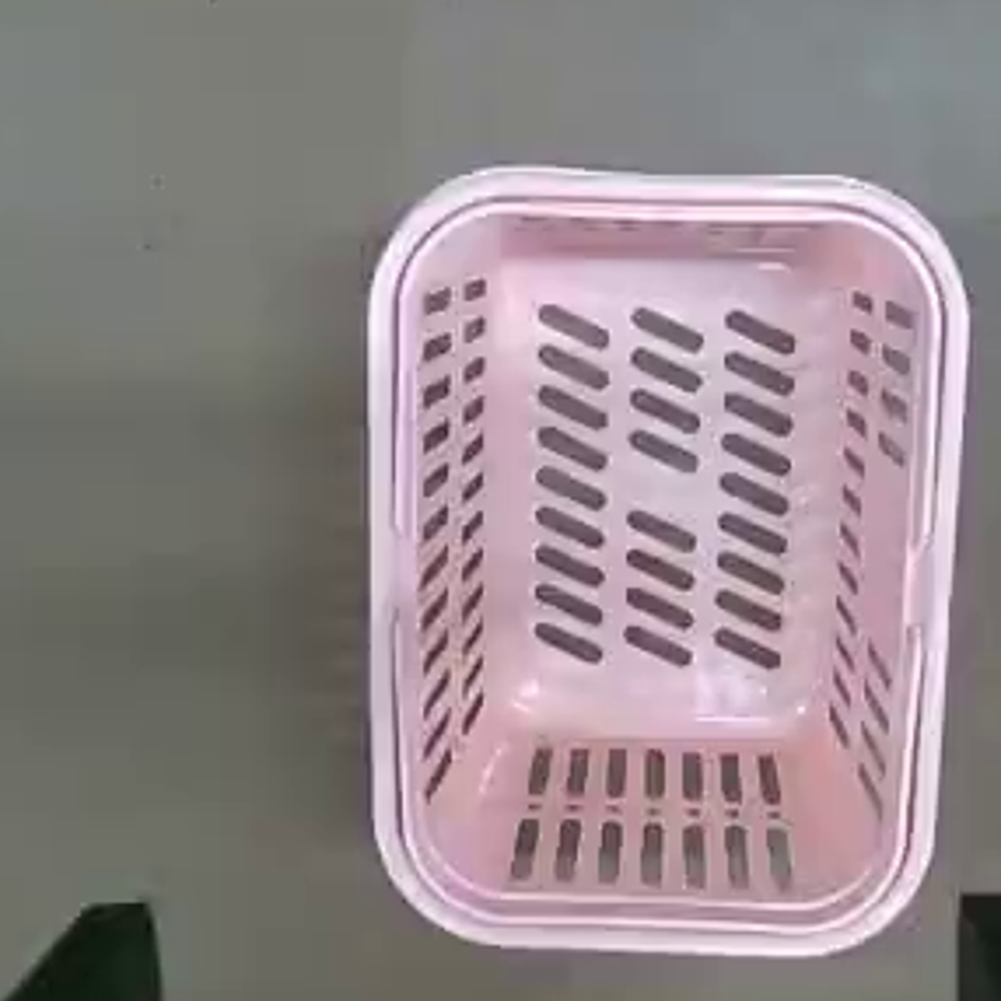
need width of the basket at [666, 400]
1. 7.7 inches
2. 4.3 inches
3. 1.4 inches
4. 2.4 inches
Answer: 1
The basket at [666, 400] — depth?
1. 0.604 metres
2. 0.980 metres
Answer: 1
